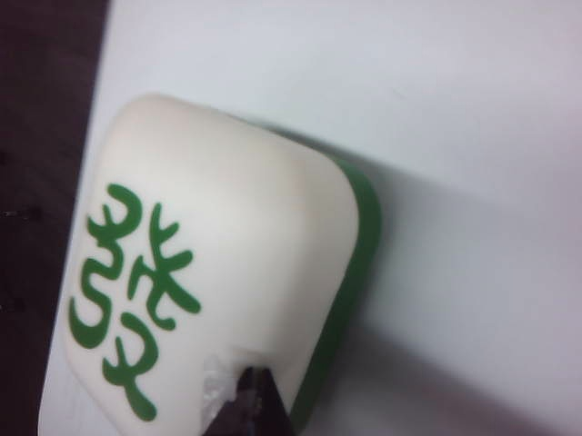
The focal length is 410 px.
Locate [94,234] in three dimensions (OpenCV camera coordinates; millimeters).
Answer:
(-58, 5, 119)

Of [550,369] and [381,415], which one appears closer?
[550,369]

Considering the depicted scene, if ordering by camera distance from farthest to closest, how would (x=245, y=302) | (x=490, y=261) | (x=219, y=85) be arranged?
(x=219, y=85), (x=490, y=261), (x=245, y=302)

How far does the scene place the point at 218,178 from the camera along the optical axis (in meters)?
0.10

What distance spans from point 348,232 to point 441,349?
0.158 ft

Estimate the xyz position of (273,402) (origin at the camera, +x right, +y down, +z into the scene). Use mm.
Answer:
(-5, 37, 83)

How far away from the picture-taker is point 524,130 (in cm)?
11.2

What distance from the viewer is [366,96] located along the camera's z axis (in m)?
0.14

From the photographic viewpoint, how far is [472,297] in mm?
119

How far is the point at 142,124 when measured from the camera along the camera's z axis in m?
0.12

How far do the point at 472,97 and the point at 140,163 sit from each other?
0.309 feet

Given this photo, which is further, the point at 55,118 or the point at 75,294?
the point at 55,118

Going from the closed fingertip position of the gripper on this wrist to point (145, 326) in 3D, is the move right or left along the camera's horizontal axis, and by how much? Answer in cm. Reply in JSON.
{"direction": "left", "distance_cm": 2.9}

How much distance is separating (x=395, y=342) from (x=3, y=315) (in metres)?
1.83

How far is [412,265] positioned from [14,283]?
68.01 inches

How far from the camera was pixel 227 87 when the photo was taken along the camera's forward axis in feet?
0.57

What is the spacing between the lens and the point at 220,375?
0.314ft

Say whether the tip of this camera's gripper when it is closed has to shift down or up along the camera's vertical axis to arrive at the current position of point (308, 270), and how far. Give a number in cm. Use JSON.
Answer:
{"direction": "up", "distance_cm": 2.4}

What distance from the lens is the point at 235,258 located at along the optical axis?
0.10 meters

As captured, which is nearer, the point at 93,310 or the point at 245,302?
the point at 245,302

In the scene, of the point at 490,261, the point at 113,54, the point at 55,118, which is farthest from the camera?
the point at 55,118

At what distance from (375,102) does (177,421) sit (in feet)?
0.36

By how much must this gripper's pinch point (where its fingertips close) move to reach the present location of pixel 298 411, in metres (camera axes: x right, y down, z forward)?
(0.010, 0.027, 0.040)

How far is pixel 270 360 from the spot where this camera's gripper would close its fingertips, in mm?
5

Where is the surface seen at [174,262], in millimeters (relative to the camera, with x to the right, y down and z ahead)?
(-30, 11, 101)

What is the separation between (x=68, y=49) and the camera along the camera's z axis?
1.24 meters

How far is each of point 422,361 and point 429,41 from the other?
0.10m
